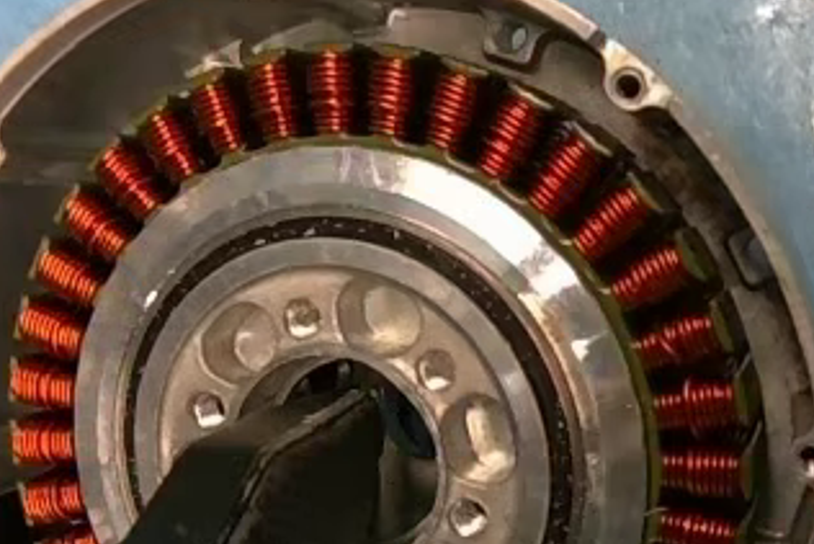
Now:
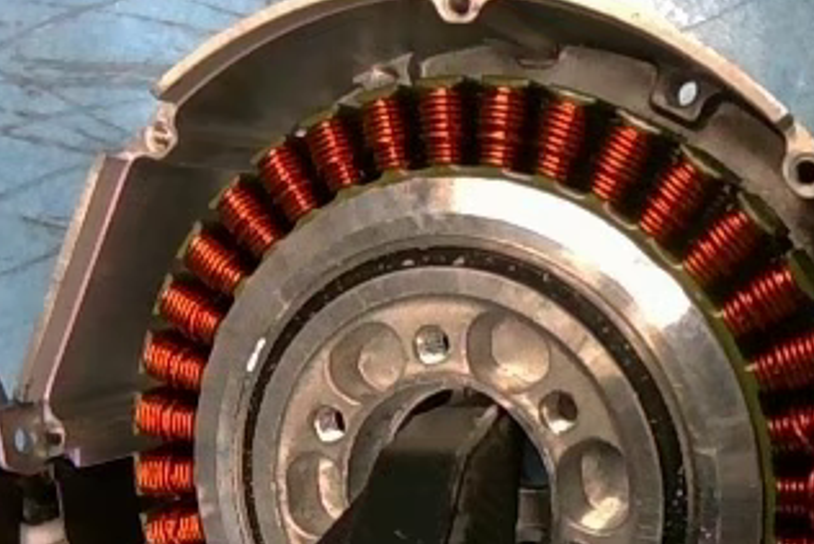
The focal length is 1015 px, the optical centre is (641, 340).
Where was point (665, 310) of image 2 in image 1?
moved
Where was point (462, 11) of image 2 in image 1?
moved
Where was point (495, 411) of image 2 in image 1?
moved
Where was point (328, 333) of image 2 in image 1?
moved
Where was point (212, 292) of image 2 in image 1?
moved
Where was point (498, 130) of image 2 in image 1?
moved
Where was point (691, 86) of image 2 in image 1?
moved
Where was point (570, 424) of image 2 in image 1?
moved
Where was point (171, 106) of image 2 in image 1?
moved
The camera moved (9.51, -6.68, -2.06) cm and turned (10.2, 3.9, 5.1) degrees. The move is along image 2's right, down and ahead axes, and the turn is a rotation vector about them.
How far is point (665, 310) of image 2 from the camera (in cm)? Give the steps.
Match in image 1: it moved, so can't triangulate
Depth by eye: about 9.2 cm
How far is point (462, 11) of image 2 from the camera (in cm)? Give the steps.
Match in image 1: it moved, so can't triangulate
Depth by eye: about 9.6 cm
